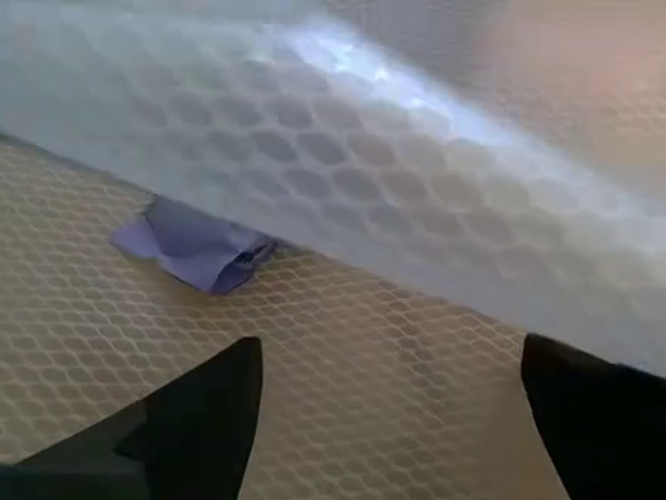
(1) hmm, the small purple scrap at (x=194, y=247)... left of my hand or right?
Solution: Left.
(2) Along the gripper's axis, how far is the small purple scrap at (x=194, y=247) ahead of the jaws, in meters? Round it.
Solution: 0.04 m.
